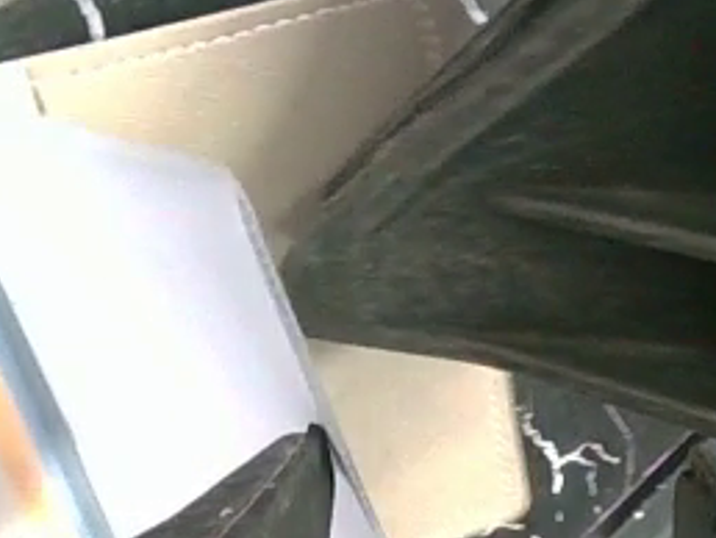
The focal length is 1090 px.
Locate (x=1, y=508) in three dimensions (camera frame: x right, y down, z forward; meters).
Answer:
(-0.056, 0.039, 0.181)

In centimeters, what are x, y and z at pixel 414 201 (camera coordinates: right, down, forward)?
(0.7, -0.8, 12.9)

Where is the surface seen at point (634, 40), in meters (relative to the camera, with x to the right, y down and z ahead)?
(0.028, -0.023, 0.110)

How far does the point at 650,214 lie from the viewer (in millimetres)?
115

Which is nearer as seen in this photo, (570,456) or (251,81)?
(251,81)

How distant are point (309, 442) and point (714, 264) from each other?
56 mm

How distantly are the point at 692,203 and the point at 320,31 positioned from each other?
8.8 centimetres

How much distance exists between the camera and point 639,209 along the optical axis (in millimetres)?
116

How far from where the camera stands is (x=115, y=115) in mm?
173

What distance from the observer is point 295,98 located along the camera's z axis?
0.598 feet

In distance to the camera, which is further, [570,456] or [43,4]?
[570,456]

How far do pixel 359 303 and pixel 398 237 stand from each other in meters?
0.012

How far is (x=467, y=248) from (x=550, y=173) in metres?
0.015

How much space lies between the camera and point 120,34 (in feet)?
0.564

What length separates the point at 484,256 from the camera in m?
0.130

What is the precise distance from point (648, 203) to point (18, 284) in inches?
3.93

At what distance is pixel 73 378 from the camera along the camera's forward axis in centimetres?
17.9

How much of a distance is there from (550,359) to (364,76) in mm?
74

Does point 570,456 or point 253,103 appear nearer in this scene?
point 253,103

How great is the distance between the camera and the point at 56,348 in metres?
0.177

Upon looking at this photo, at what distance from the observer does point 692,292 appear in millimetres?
121
